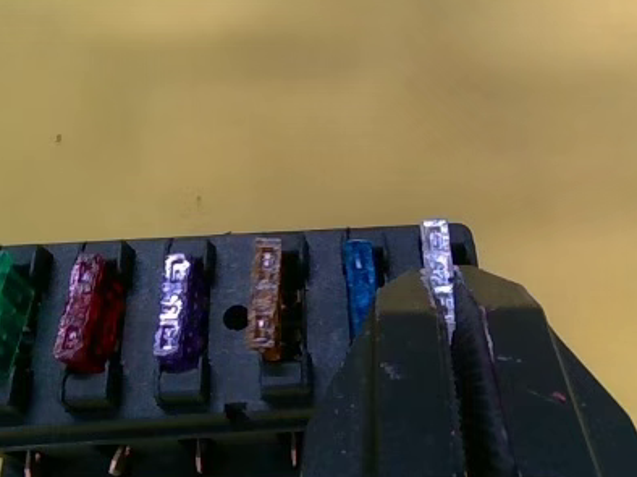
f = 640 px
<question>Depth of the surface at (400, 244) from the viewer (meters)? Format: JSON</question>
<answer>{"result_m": 0.118}</answer>
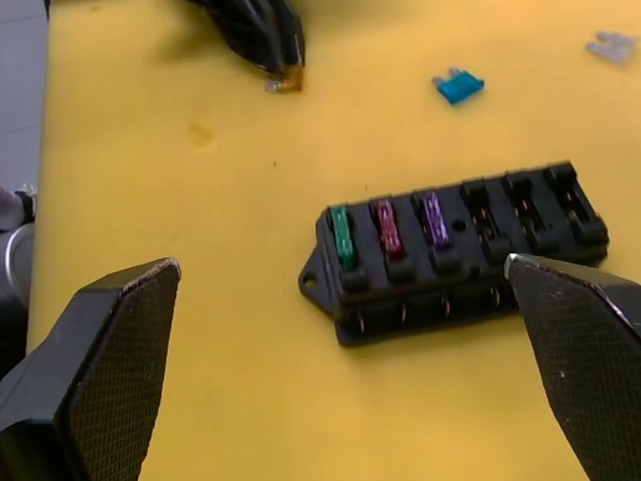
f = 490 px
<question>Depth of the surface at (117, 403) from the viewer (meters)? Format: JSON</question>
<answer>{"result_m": 0.069}</answer>
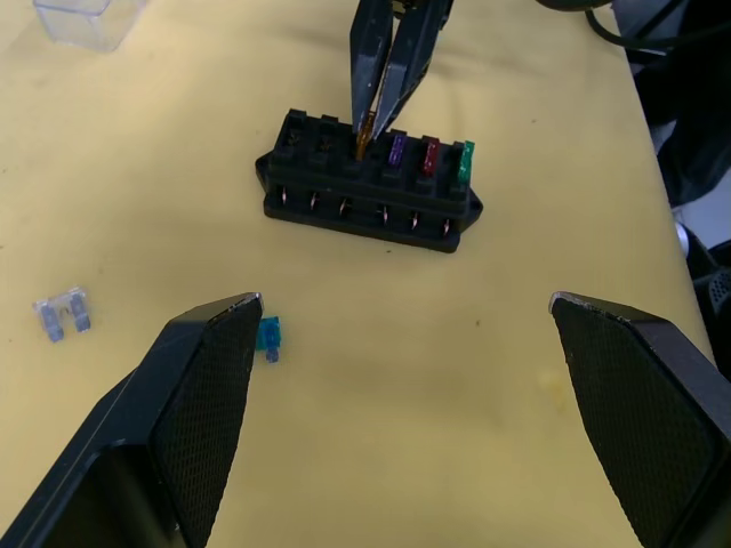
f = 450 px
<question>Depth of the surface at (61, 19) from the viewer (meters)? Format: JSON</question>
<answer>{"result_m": 0.246}</answer>
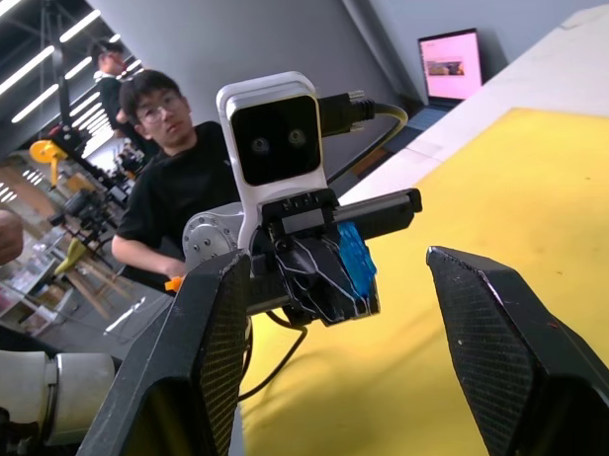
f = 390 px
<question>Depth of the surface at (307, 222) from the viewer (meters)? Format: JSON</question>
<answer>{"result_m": 0.179}</answer>
